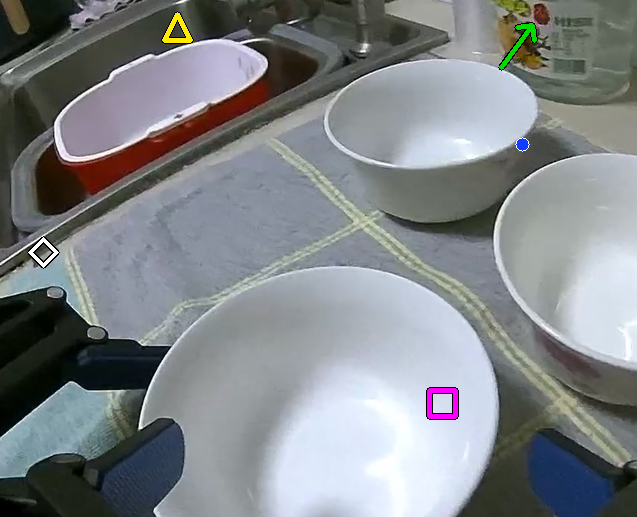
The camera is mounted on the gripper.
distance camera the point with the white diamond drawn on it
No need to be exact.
35 cm
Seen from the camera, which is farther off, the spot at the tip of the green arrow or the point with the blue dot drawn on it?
the spot at the tip of the green arrow
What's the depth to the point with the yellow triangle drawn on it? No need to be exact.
86 cm
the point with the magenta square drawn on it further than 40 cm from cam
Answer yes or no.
no
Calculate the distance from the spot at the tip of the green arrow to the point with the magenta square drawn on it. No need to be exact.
26 cm
